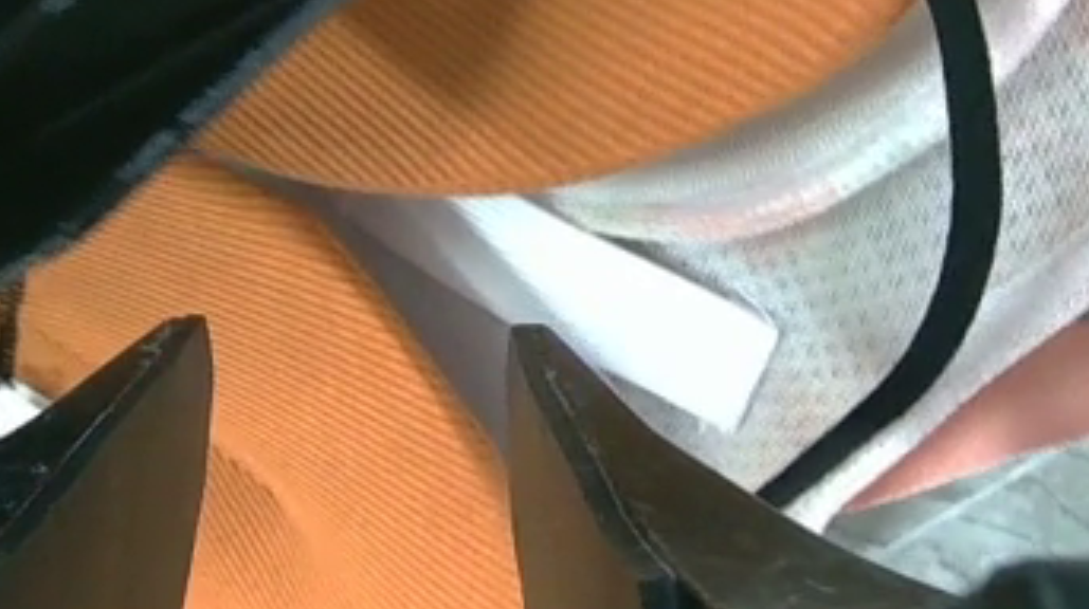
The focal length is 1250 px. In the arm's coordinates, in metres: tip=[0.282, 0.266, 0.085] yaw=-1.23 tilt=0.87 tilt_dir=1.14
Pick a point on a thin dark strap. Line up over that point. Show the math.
Thin dark strap: pixel (973, 169)
Spot straight below the gripper: (574, 241)
Error right in the picture ≈ 0.054 m
Error up in the picture ≈ 0.023 m
Picture right, in the arm's axes = (cos(yaw), sin(yaw)) = (cos(-1.23), sin(-1.23)) = (0.334, -0.942)
Picture up, in the arm's axes = (-sin(yaw), cos(yaw)) = (0.942, 0.334)
Move = error right × picture right + error up × picture up = 0.054 × (0.334, -0.942) + 0.023 × (0.942, 0.334) = (0.040, -0.043) m
Goal = tip + move = (0.282, 0.266) + (0.040, -0.043) = (0.322, 0.223) m
Distance to move = √(0.040² + (-0.043)²) = 0.059 m
Lined up already (within 0.02 m)? 0.059 ≥ 0.02, so no
